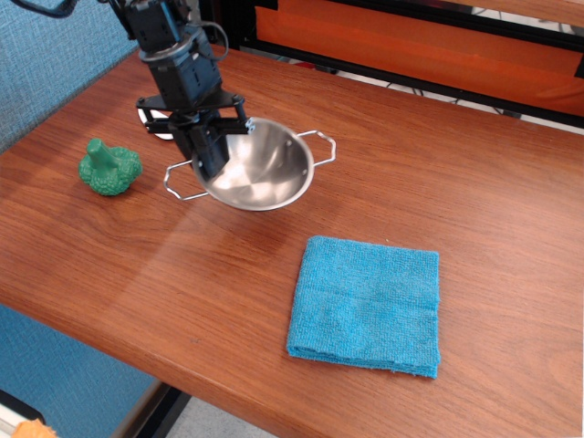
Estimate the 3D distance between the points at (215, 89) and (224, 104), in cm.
3.1
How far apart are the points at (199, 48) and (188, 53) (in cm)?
1.4
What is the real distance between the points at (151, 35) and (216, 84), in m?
0.07
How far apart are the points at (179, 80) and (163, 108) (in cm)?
3.6
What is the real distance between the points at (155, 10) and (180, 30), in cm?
2.7
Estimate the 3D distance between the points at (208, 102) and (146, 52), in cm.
5.7
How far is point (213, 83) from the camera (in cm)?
43.6
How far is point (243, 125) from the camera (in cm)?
42.0
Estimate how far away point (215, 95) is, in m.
0.43
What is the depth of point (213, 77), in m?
0.44
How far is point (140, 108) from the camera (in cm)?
44.9
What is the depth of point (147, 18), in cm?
38.0
